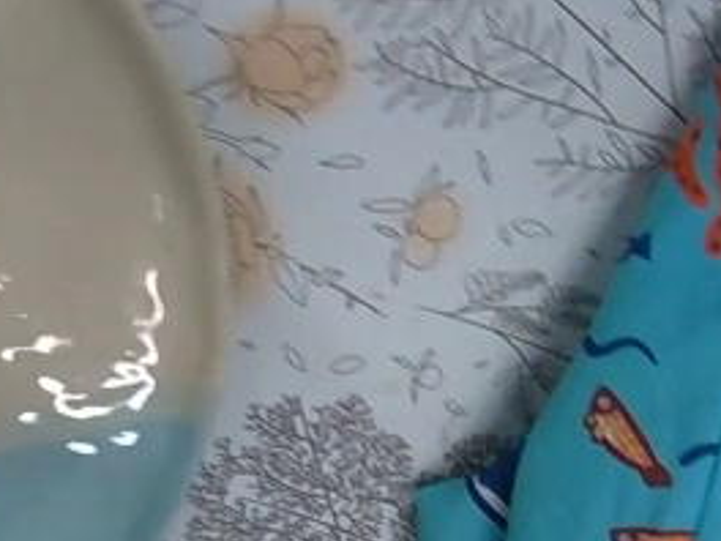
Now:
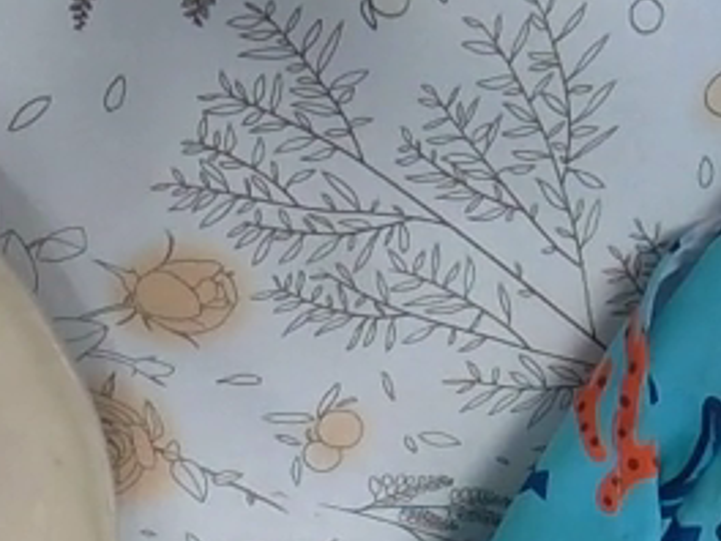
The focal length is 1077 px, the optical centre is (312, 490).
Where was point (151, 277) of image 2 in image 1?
[260, 45]
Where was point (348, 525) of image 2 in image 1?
[444, 331]
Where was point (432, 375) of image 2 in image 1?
[526, 155]
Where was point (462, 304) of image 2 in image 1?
[554, 75]
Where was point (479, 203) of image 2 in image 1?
out of view
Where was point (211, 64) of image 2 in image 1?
out of view
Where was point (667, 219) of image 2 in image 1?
out of view
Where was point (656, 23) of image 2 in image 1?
out of view
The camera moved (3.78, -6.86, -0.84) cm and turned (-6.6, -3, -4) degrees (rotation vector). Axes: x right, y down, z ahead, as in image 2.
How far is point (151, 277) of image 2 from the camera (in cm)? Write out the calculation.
Same point in image 1: (260, 45)
Lens distortion: small
With the camera's turn undone = (260, 45) rotated by (6.6, 3, 4) degrees = (353, -109)
Parallax in y = -109 - 277 = -386 px
Pixels from centre = -109 - 490 = -599 px
Depth = (focal length * move down - pixels from centre * move ahead) / parallax = (1077 * (-6.86) - (-599) * (-0.84)) / (-386) = (-7388.22 - 503.16) / (-386) = -7891.38 / (-386) = 20.4 cm
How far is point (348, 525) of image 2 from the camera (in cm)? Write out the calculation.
Same point in image 1: (444, 331)
Lens distortion: small
With the camera's turn undone = (444, 331) rotated by (6.6, 3, 4) degrees = (521, 212)
Parallax in y = 212 - 525 = -313 px
Pixels from centre = 212 - 490 = -278 px
Depth = (focal length * move down - pixels from centre * move ahead) / parallax = (1077 * (-6.86) - (-278) * (-0.84)) / (-313) = (-7388.22 - 233.52) / (-313) = -7621.74 / (-313) = 24.4 cm
